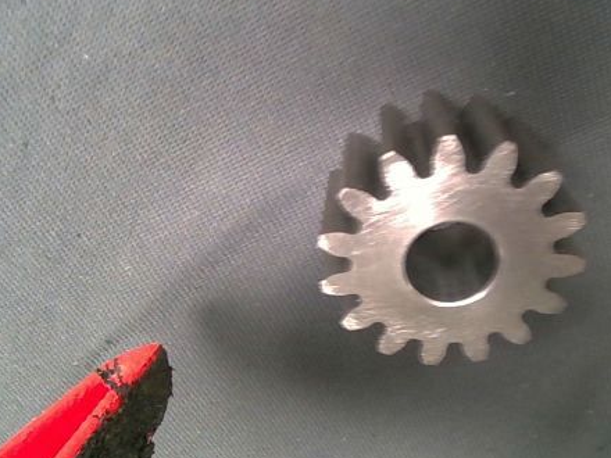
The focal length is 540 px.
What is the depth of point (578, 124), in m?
0.098
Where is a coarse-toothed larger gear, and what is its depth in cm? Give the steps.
Position in the image: (443, 211)
Edges: (350, 329), (517, 162)
Apparent size = √((517 − 350)² + (329 − 162)²) = 236 px
True size ≈ 3.8 cm
Depth = focal length × true size / apparent size = 540 × 3.8 / 236 = 8.7 cm
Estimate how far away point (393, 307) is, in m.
0.087
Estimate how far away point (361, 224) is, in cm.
8.1
